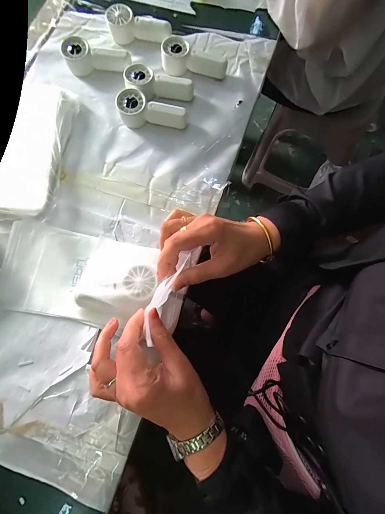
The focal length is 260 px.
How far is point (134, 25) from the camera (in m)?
0.431
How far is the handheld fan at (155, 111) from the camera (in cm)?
40.5
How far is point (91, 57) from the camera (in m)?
0.416
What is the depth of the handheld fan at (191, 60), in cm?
43.0
